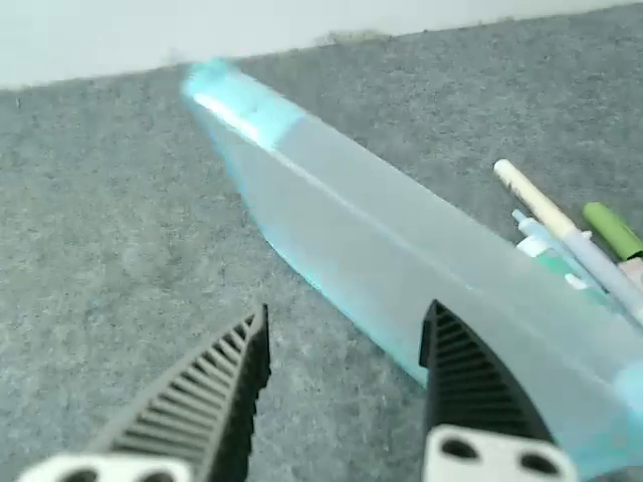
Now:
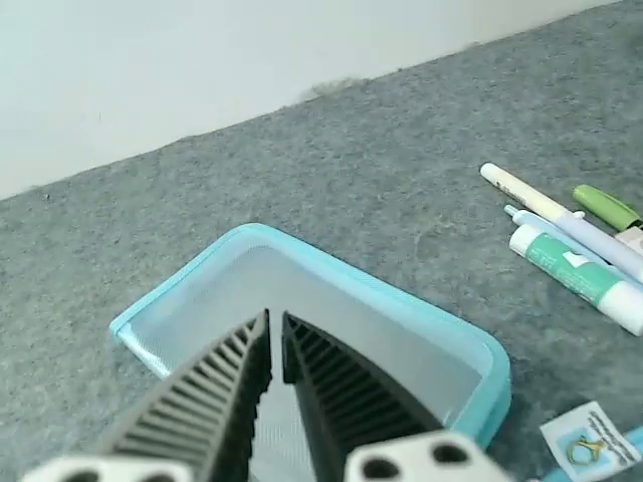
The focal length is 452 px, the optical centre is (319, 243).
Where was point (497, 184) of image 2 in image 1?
[509, 184]
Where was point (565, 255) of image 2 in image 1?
[566, 277]
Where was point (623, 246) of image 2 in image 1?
[624, 277]
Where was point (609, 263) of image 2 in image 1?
[607, 293]
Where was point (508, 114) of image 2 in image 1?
[532, 107]
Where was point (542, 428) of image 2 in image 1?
hidden
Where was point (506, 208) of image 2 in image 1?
[514, 212]
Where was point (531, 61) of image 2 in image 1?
[565, 52]
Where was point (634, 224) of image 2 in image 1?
[638, 254]
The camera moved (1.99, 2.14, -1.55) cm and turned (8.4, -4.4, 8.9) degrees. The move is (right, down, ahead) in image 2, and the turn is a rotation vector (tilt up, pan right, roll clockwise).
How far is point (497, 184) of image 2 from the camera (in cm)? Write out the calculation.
In image 1: (509, 184)
Lens distortion: small
Corrected for the turn = (509, 184) rotated by (-8.4, 4.4, -8.9) degrees = (542, 217)
Disparity in x = 542 - 497 = 45 px
Pixels from centre = 542 - 319 = 223 px
Depth = (focal length * move right - pixels from centre * move ahead) / disparity = (452 * 1.99 - 223 * (-1.55)) / 45 = (899.48 - (-345.65)) / 45 = 1245.13 / 45 = 27.7 cm
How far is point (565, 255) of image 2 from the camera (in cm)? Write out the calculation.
In image 1: (566, 277)
Lens distortion: small
Corrected for the turn = (566, 277) rotated by (-8.4, 4.4, -8.9) degrees = (625, 303)
Disparity in x = 625 - 565 = 60 px
Pixels from centre = 625 - 319 = 306 px
Depth = (focal length * move right - pixels from centre * move ahead) / disparity = (452 * 1.99 - 306 * (-1.55)) / 60 = (899.48 - (-474.3)) / 60 = 1373.78 / 60 = 22.9 cm
